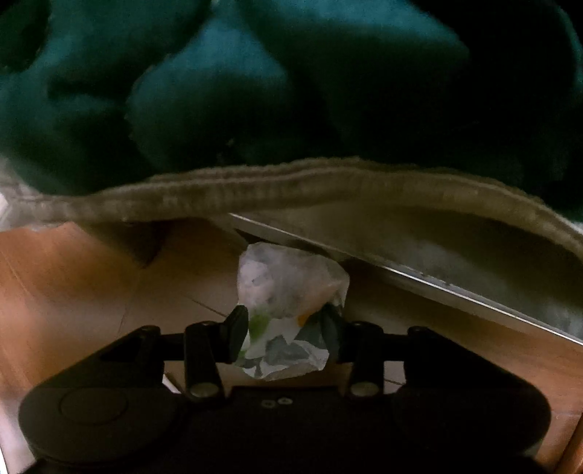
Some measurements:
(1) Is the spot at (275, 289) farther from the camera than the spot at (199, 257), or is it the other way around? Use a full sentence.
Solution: In this photo, of the spot at (275, 289) and the spot at (199, 257), the more distant one is the spot at (199, 257).
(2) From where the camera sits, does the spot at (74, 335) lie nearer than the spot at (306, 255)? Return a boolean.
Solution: False
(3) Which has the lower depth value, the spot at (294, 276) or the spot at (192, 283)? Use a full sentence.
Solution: Weighing the spot at (294, 276) against the spot at (192, 283) for camera distance, the nearer is the spot at (294, 276).
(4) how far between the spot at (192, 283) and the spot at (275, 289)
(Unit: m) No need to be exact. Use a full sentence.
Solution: From the spot at (192, 283) to the spot at (275, 289) it is 0.15 m.
